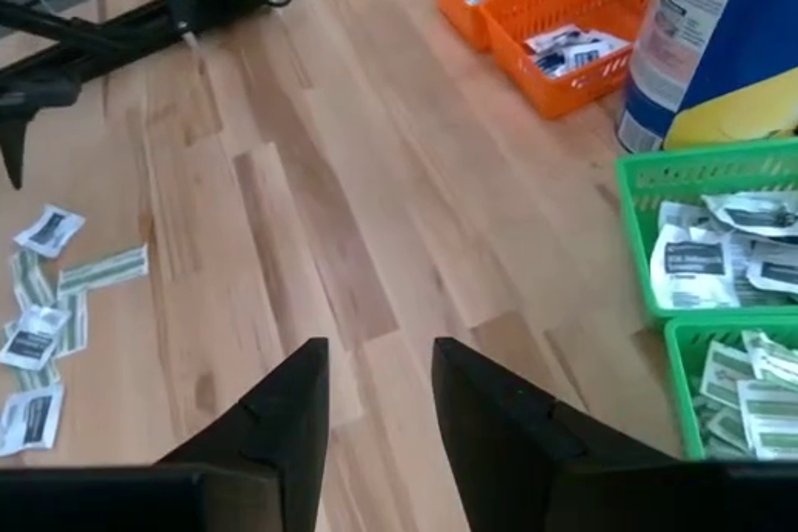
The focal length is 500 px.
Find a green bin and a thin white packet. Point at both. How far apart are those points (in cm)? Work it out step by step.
Green bin: pixel (772, 163), depth ≈ 30.8 cm
Thin white packet: pixel (691, 265), depth ≈ 29.0 cm
Offset across the image ≈ 9.1 cm
Depth offset = 30.8 − 29.0 = 1.8 cm
Distance = √(offset across the image² + depth offset²) = √(9.1² + 1.8²) = 9.3 cm
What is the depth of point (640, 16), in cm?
43.1
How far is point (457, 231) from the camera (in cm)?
38.8
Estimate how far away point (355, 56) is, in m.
0.512
